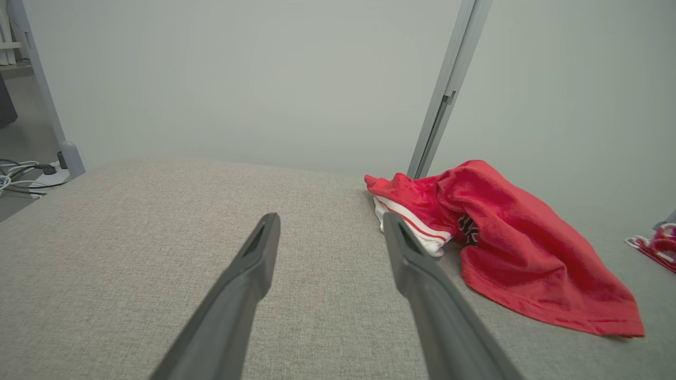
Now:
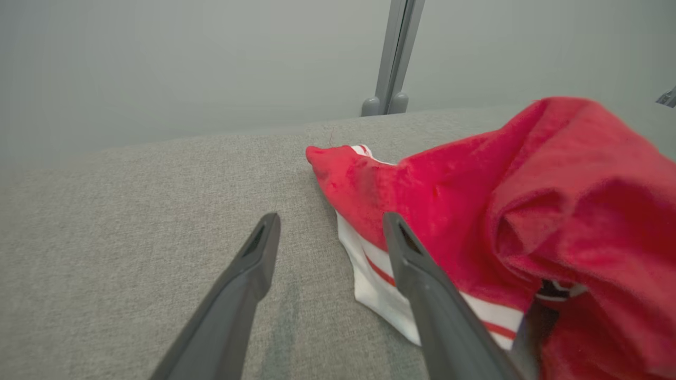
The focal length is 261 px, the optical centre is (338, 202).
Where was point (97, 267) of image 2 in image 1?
[264, 199]
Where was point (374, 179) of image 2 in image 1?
[397, 182]
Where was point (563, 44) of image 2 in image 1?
[557, 167]
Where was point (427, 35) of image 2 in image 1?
[449, 146]
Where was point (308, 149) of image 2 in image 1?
[365, 176]
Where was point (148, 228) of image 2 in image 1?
[285, 192]
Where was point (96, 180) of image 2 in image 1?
[255, 171]
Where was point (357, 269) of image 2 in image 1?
[383, 221]
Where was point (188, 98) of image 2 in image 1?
[284, 154]
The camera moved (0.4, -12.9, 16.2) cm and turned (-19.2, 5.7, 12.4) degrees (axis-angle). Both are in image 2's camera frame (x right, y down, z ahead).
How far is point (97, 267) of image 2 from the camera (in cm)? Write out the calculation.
Same point in image 1: (264, 199)
Lens distortion: too large to triangulate
Estimated depth ≈ 15.1 cm
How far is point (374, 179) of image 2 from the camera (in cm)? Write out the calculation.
Same point in image 1: (397, 182)
Lens distortion: small
Without the rotation = (397, 182) rotated by (19.2, -5.7, -12.4) degrees = (358, 79)
Parallax in y = 79 - 179 = -100 px
Pixels from centre = 79 - 202 = -123 px
Depth = (focal length × move down - pixels from centre × move ahead) / parallax = (261 × (-12.9) - (-123) × 16.2) / (-100) = (-3366.9 - (-1992.6)) / (-100) = -1374.3 / (-100) = 13.7 cm
